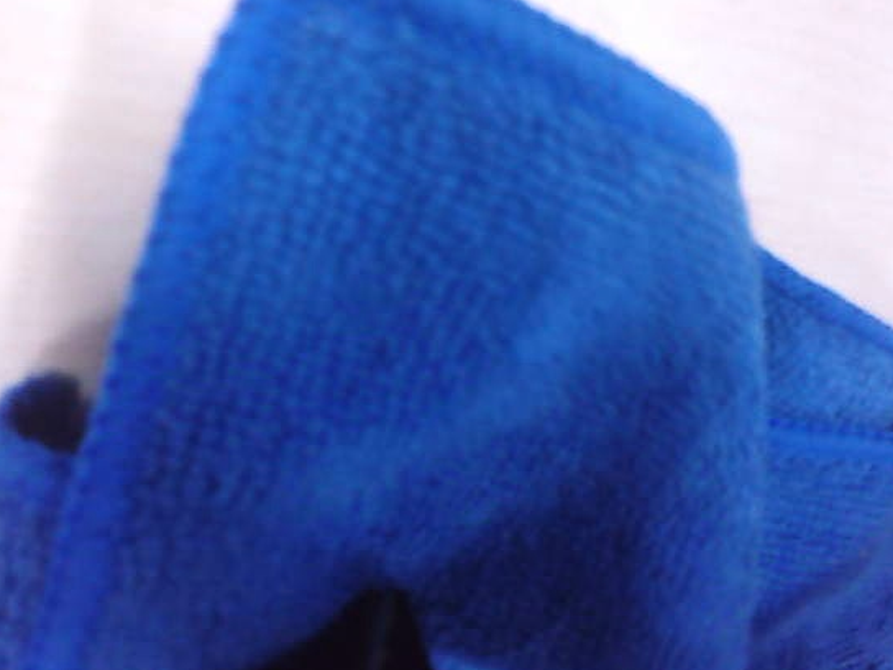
Quick sanity check: is the bright blue rag closer than 2 in to the end effector tips?
1. No
2. Yes
2.
